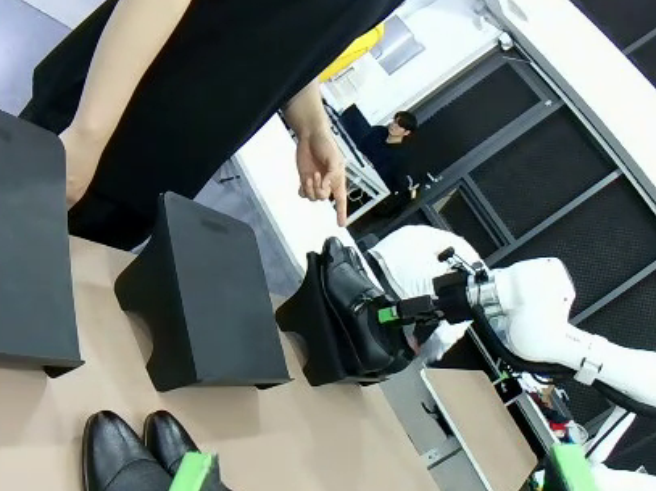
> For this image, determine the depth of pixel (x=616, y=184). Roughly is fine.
427 centimetres
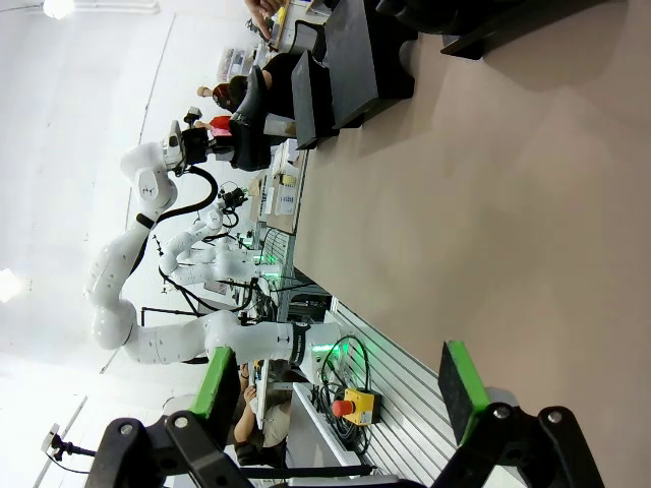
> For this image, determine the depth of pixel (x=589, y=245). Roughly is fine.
24 centimetres
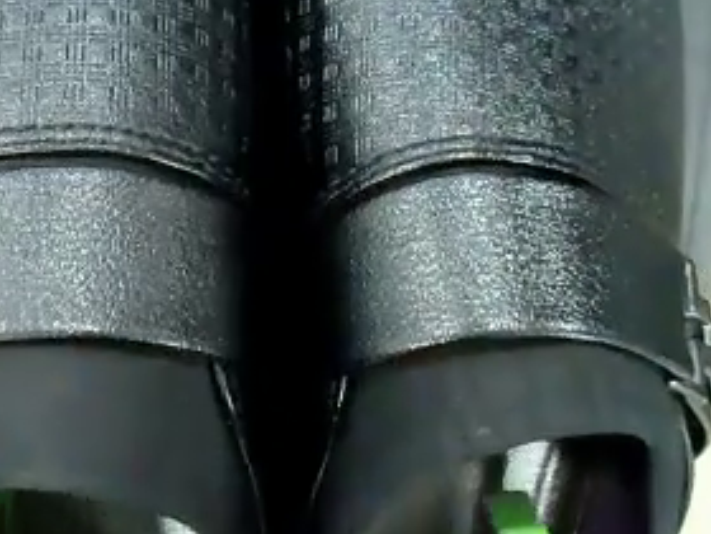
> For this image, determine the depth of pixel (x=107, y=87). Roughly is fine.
11 centimetres
